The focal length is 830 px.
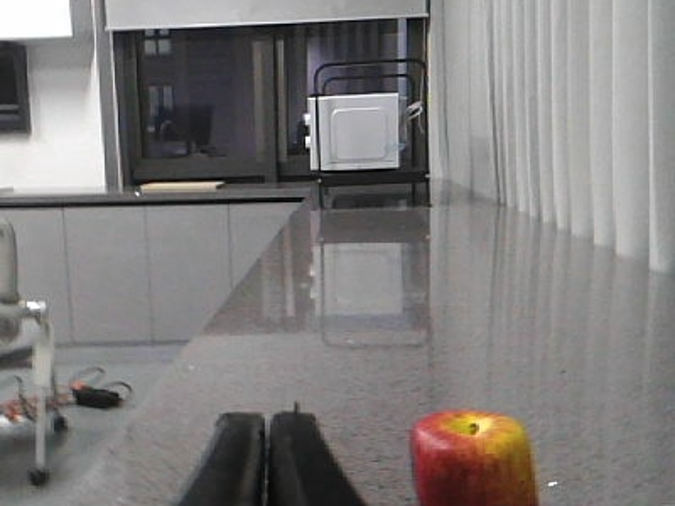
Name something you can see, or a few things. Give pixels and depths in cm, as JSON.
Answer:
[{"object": "apple", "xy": [473, 479], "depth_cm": 42.5}]

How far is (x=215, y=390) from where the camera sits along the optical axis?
29.38 inches

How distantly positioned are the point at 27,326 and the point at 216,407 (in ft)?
7.15

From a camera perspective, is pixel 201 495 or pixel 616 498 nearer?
pixel 201 495

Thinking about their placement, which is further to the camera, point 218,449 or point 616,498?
point 616,498

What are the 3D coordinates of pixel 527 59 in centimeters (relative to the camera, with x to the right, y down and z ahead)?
(48.2, -49.4, 219.7)

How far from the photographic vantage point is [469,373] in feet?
2.56

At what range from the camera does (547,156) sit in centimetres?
206.3

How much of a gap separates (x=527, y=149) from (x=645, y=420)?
1690 mm

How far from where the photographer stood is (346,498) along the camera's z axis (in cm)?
9.2

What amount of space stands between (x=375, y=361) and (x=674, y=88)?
2.299 feet

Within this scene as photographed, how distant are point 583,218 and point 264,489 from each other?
1.78 metres

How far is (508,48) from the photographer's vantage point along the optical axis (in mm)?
2405

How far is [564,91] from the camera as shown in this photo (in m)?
1.87

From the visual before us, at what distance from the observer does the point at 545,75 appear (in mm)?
2013

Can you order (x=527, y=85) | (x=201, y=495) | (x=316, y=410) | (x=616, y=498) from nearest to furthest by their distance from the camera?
(x=201, y=495) → (x=616, y=498) → (x=316, y=410) → (x=527, y=85)

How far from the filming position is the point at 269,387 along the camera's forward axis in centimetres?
75.4

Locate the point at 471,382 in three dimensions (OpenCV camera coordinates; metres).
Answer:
(0.119, 0.116, 0.756)
